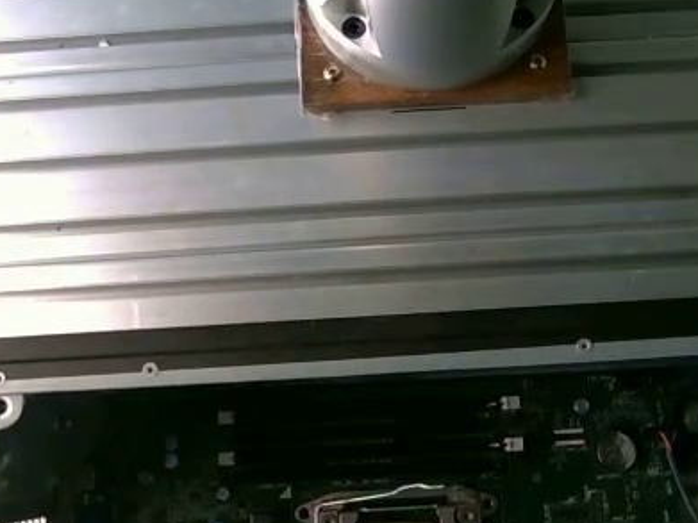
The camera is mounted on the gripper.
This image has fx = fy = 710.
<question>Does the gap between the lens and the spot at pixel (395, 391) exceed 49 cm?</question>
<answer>No.</answer>
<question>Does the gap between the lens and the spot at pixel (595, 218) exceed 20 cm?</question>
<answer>Yes.</answer>
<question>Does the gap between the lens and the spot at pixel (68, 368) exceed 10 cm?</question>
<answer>Yes.</answer>
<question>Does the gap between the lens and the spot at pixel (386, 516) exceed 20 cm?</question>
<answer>Yes.</answer>
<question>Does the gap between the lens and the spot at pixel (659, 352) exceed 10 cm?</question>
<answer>Yes.</answer>
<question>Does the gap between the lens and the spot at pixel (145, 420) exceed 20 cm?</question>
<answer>Yes.</answer>
